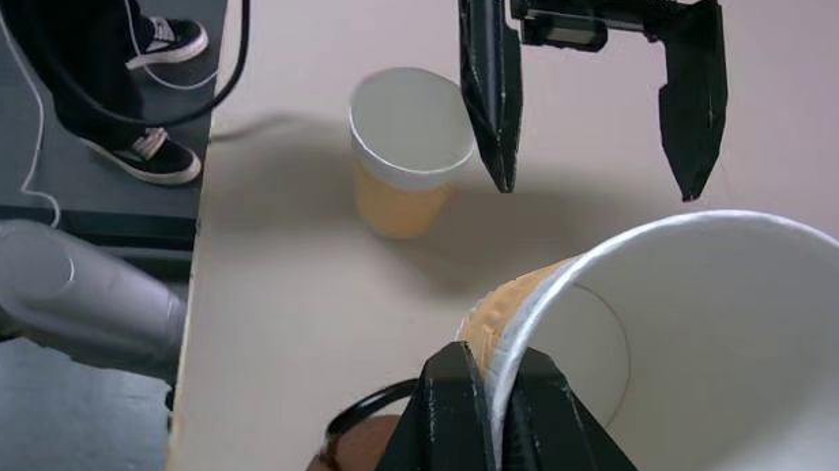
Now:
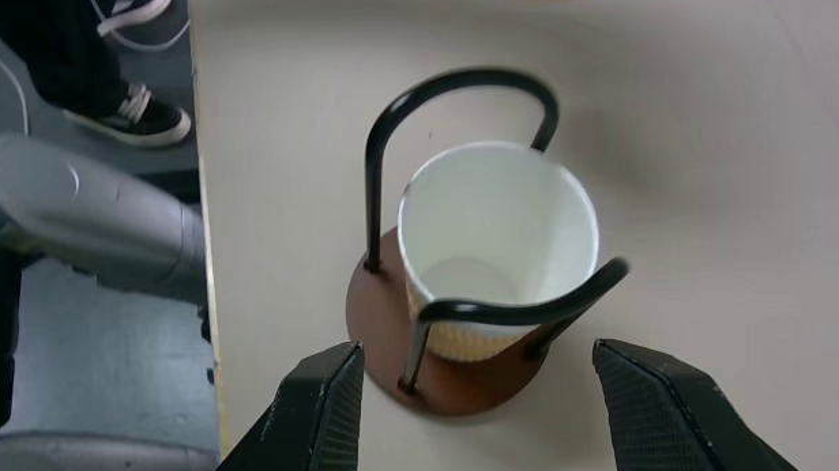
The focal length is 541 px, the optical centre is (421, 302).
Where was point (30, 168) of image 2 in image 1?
[29, 255]
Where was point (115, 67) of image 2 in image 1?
[138, 103]
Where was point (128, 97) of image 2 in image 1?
[145, 135]
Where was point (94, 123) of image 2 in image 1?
[107, 153]
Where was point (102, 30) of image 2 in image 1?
[135, 64]
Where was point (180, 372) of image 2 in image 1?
[140, 414]
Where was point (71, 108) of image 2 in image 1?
[87, 137]
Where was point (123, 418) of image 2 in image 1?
[71, 454]
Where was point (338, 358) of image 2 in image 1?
on the gripper
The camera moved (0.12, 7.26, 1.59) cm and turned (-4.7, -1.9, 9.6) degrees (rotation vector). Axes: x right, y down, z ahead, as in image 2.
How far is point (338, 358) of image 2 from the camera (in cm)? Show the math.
Same point in image 1: it moves with the camera, so can't triangulate
Depth by eye: about 8.9 cm
